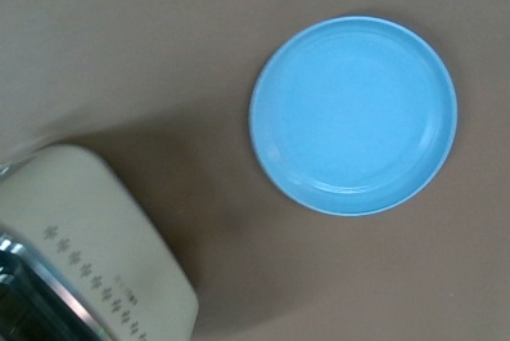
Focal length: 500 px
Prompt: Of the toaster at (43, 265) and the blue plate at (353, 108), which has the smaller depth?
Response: The toaster.

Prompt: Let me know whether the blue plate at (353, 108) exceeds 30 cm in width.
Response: No.

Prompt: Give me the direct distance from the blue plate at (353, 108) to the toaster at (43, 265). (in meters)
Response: 0.300 m.

